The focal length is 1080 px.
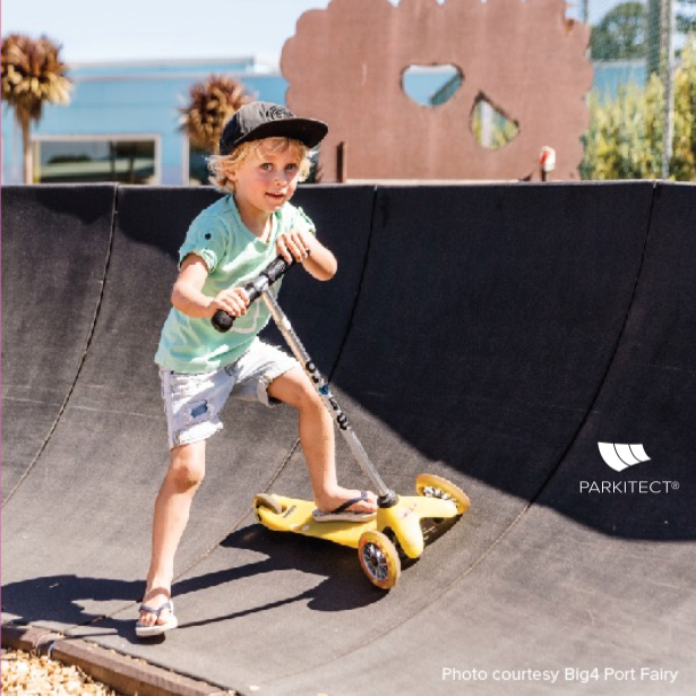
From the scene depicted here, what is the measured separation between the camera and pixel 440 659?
365 centimetres

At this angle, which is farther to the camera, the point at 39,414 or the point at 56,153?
the point at 56,153

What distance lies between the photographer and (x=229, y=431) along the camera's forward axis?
18.4ft

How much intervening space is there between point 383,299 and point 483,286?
0.62 metres

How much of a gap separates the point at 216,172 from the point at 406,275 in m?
1.62

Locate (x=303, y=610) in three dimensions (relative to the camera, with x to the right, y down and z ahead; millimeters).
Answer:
(-170, 1013, 4156)

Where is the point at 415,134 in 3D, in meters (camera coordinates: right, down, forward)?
(0.98, -3.09, 15.57)

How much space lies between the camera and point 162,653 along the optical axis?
12.8 ft

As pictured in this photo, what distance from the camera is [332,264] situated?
4.31 metres

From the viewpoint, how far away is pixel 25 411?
246 inches

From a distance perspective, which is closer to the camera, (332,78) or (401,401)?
(401,401)

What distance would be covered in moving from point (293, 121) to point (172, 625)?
1930mm

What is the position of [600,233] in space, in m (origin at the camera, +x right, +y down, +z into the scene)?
(1.15, -0.52, 4.92)

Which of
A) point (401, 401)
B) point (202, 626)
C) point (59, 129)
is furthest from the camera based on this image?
point (59, 129)

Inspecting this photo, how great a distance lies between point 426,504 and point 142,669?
1.35 metres

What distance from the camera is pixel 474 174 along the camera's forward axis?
50.8 feet

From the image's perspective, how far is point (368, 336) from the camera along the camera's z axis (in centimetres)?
561

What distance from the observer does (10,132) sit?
4706 cm

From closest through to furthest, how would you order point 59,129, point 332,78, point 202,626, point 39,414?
point 202,626 < point 39,414 < point 332,78 < point 59,129

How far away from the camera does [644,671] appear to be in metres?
3.43

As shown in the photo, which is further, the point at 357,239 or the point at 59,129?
the point at 59,129

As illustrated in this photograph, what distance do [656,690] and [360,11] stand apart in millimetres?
13969

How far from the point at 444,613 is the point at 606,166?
3211 cm
